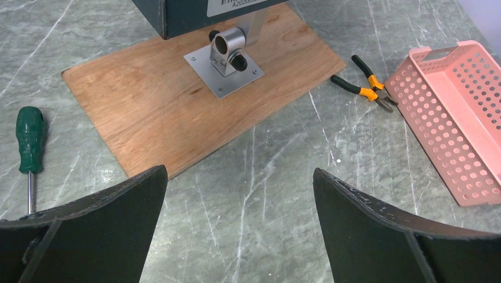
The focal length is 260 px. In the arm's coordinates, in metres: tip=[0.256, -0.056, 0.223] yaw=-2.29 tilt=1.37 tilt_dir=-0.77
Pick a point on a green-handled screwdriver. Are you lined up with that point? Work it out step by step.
Green-handled screwdriver: pixel (29, 141)
Where the gripper would land if lowered vertically: (208, 228)
Offset right in the image ≈ -0.229 m
Offset up in the image ≈ 0.088 m
Image right, in the arm's axes = (cos(yaw), sin(yaw)) = (cos(-2.29), sin(-2.29)) = (-0.659, -0.752)
Image up, in the arm's axes = (-sin(yaw), cos(yaw)) = (0.752, -0.659)
Move = offset right · image right + offset up · image up = -0.229 · (-0.659, -0.752) + 0.088 · (0.752, -0.659) = (0.217, 0.114) m
New position = tip + move = (0.256, -0.056) + (0.217, 0.114) = (0.473, 0.058) m
Length of the move = √(0.217² + 0.114²) = 0.245 m
Lined up (within 0.02 m)? 0.245 ≥ 0.02, so no
